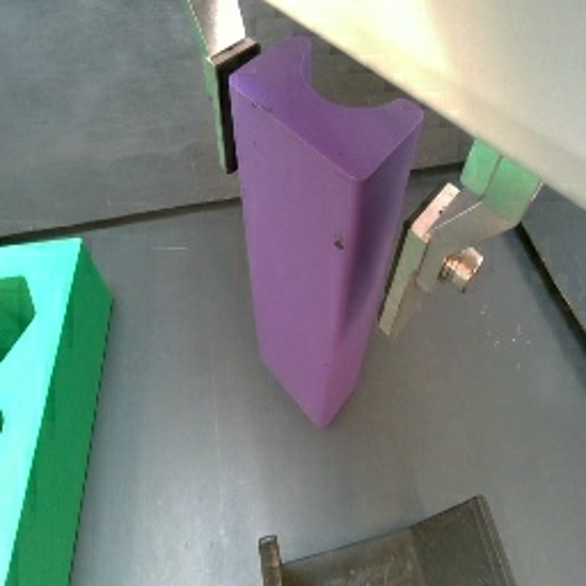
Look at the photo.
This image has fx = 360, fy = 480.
Input: By how much does the camera's distance to the point at column 481, row 310 exceed its distance to the point at column 252, row 284? Answer in a sentence.
Output: The depth gap between the point at column 252, row 284 and the farther point at column 481, row 310 is 59 mm.
Input: By how much does the camera's distance to the point at column 90, row 209 exceed its distance to the point at column 534, row 367? Answer in a sentence.
Output: The depth gap between the point at column 534, row 367 and the farther point at column 90, row 209 is 54 mm.
Input: By how much does the camera's distance to the point at column 424, row 314 exceed its distance to the point at column 168, row 458? Answer in a sentence.
Output: The depth gap between the point at column 168, row 458 and the farther point at column 424, row 314 is 42 mm.
